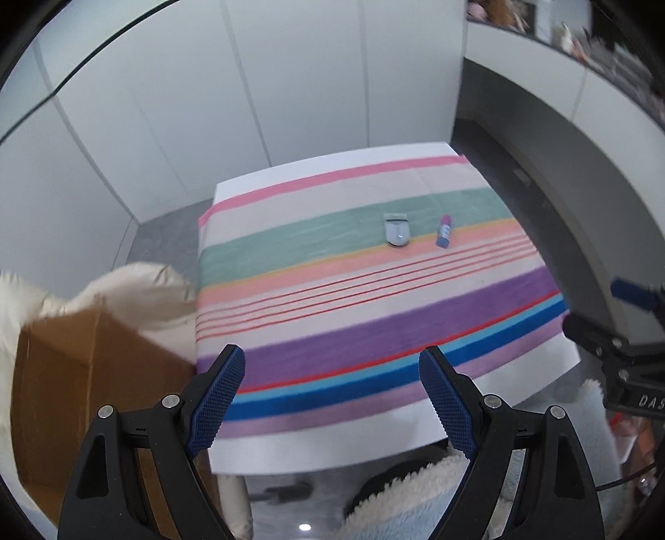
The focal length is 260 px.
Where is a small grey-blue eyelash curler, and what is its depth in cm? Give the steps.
Position in the image: (397, 233)
Endpoints: (384, 231), (410, 229)
Span in pixels = sqrt((410 - 384)**2 + (231 - 229)**2) = 26 px
Real span ~ 3.9 cm
Distance = focal length * real span / span in pixels = 260 * 3.9 / 26 = 39.0 cm
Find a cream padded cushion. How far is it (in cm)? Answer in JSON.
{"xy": [137, 287], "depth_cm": 31.9}
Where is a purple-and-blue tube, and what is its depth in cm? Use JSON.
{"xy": [444, 231], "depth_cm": 35.0}
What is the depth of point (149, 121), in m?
0.724
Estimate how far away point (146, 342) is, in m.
0.217
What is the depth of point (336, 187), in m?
0.441
